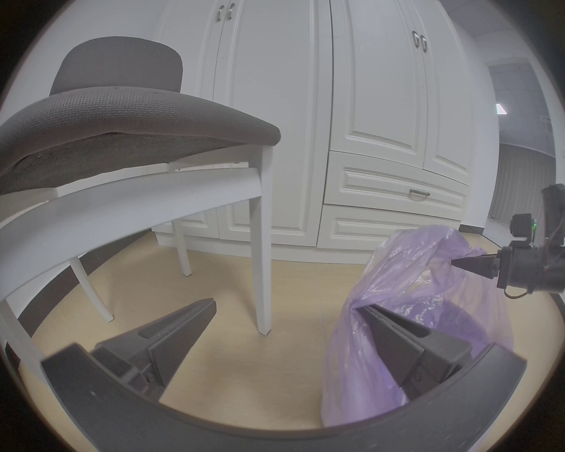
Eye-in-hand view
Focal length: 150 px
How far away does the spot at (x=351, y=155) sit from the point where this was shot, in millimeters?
451 mm.
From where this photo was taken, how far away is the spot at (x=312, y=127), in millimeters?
429 mm.
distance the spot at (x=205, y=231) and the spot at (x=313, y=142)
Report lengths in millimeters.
540 mm.
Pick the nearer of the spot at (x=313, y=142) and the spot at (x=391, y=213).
The spot at (x=313, y=142).
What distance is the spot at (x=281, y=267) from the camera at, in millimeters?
604 mm.
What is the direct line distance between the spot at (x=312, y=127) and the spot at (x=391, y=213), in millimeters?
434 mm.
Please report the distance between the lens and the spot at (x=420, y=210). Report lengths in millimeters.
497 mm.
